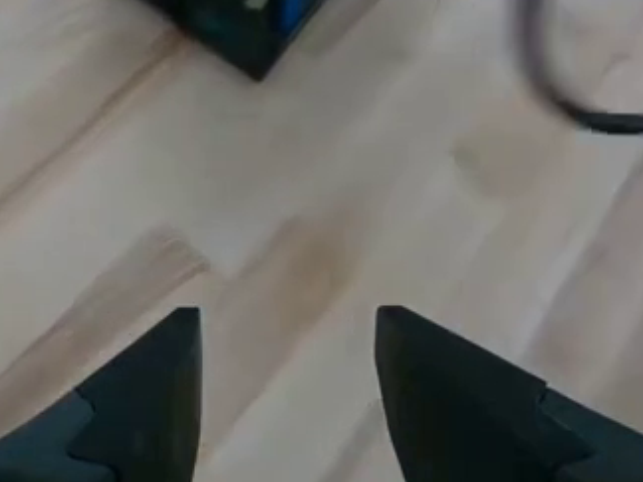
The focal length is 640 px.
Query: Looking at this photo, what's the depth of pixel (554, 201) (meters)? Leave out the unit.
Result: 0.380
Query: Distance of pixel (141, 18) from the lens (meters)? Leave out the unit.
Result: 0.321
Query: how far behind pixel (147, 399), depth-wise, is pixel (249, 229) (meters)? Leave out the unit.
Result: 0.238
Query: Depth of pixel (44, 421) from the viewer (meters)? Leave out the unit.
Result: 0.064
